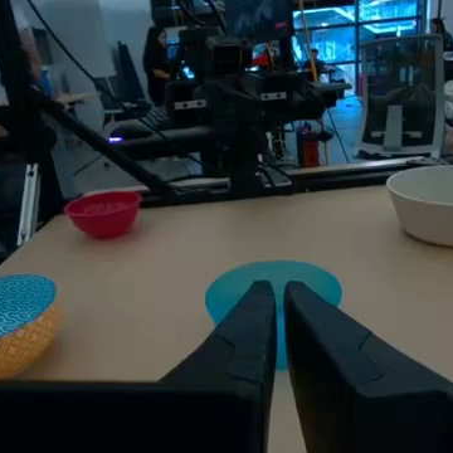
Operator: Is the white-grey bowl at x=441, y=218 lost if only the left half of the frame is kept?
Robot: yes
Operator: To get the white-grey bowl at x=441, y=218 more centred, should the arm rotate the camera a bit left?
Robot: no
